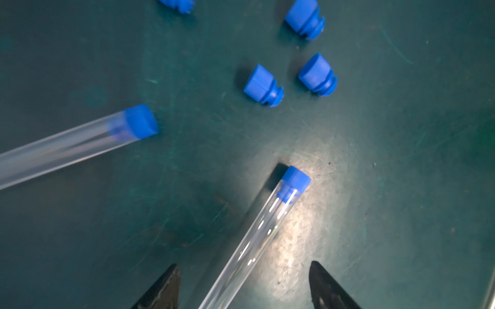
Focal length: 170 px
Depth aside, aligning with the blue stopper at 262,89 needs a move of 1 cm right and 8 cm up.
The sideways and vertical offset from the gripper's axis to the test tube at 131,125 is 6 cm left and 6 cm up.
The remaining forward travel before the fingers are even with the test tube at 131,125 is 3 cm.
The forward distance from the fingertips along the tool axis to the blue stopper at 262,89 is 4 cm.
